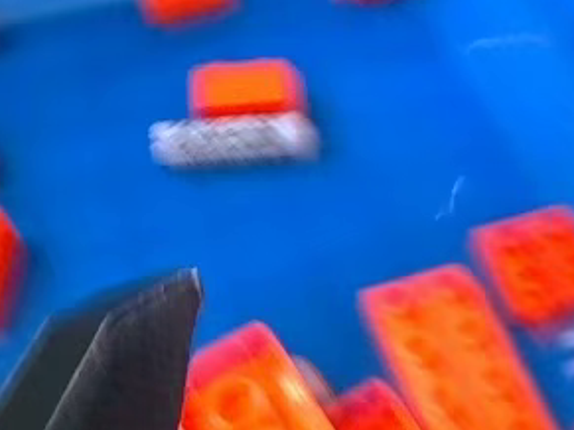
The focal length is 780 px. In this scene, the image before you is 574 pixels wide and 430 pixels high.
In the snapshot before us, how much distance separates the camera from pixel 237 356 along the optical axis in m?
0.190

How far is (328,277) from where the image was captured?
0.731 ft

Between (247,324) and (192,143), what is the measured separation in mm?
66

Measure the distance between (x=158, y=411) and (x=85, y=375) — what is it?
0.018 m

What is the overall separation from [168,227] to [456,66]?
118mm

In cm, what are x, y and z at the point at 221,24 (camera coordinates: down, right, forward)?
(-6.9, -2.3, 29.0)

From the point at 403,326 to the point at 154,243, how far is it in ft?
0.252

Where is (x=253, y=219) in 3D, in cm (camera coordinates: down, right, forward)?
(0.2, -1.0, 23.6)

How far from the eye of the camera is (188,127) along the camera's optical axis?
0.249 m

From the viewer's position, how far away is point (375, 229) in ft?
0.764

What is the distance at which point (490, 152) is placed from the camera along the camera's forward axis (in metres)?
0.250

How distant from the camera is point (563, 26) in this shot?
0.736ft

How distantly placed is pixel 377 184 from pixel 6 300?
0.113 metres

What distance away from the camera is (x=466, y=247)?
228 millimetres

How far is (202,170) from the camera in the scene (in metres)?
0.248

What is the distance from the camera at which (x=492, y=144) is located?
0.251m

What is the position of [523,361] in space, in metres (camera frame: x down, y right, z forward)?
(0.040, 0.064, 0.205)

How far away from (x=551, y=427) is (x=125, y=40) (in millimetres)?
195
